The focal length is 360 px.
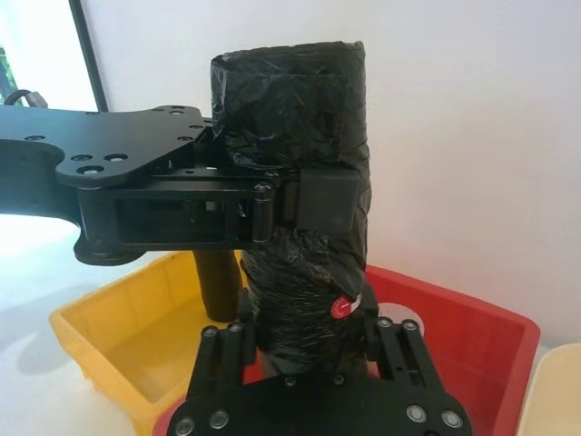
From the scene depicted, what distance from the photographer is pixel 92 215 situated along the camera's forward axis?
0.292ft

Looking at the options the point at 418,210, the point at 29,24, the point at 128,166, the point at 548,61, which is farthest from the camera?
the point at 29,24

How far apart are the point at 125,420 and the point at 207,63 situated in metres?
0.458

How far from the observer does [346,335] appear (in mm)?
143

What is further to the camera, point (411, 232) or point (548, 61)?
point (411, 232)

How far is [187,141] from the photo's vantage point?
0.113m

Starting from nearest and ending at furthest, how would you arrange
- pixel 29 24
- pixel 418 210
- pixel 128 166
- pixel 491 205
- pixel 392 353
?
pixel 128 166 < pixel 392 353 < pixel 491 205 < pixel 418 210 < pixel 29 24

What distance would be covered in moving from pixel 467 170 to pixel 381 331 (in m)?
0.262

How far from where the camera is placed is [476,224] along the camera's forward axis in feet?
1.183

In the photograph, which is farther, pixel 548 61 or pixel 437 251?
pixel 437 251

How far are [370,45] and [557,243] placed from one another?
0.260 meters

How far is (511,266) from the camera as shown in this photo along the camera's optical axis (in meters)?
0.353

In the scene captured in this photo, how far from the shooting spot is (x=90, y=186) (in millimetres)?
85

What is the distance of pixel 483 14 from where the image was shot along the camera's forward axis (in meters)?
0.298

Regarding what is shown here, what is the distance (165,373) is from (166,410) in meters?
0.122

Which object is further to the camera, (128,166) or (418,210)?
(418,210)

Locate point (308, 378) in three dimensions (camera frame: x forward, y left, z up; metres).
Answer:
(0.111, -0.005, -0.050)

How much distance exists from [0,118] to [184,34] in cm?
48.9

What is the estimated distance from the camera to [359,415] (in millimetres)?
99

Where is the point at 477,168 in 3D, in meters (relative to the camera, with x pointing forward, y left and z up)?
(0.341, -0.179, 0.047)

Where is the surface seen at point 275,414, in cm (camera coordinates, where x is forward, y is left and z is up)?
(9.9, 0.4, -5.5)

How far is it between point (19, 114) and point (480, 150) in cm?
34.6

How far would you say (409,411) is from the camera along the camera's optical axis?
0.328 feet
